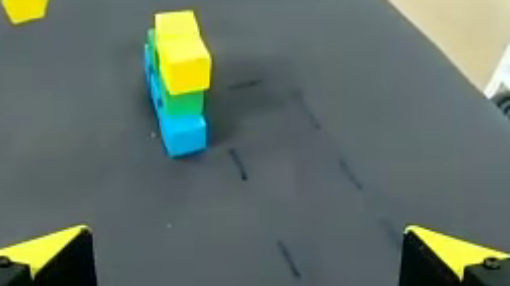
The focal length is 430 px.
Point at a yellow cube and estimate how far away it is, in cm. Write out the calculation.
Pixel: (180, 53)
Edge pixels: (184, 37), (184, 93)
Size in the image = 93 - 37 = 56 px
Physical size ≈ 4.0 cm
Distance = focal length * physical size / size in the image = 430 * 4.0 / 56 = 30.7 cm
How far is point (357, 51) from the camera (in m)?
0.47
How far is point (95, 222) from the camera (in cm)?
28.1
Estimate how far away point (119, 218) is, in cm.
28.7
